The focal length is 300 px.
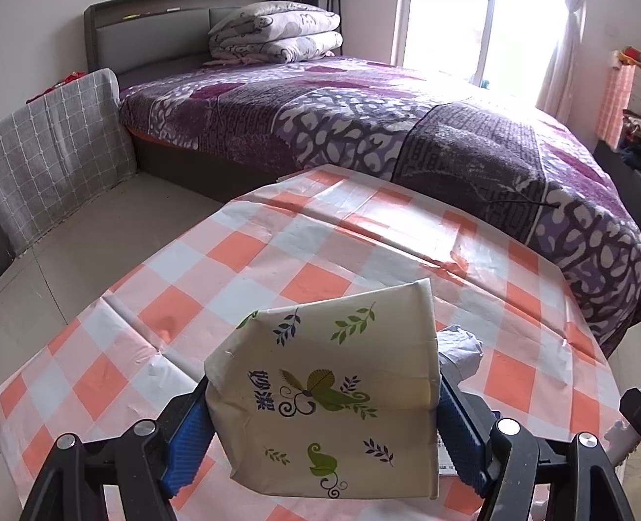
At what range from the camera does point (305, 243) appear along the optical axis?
14.31 inches

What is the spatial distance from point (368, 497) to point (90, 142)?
1.338 metres

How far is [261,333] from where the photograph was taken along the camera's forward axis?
3.78 inches

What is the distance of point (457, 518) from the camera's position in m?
0.149

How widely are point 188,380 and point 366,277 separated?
21.0cm

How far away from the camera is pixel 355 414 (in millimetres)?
92

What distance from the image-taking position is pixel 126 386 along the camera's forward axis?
0.219 meters

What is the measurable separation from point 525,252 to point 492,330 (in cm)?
19.7

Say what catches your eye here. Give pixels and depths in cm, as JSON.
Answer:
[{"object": "checked table", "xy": [284, 268], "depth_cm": 33.6}, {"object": "crushed cream paper cup", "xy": [333, 396], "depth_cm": 9.3}]

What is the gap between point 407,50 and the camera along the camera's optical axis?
80.74 inches

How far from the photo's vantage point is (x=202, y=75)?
110.2 centimetres

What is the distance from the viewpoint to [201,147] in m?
0.762

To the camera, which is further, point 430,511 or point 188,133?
point 188,133

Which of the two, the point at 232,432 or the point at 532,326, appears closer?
the point at 232,432

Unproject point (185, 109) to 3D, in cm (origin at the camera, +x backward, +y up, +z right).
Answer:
(-74.8, 44.8, -39.2)

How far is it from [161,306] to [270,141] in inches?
18.40

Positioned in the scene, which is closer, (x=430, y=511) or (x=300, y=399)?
(x=300, y=399)

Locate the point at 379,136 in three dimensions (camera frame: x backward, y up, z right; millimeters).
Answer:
(-513, 227, 104)
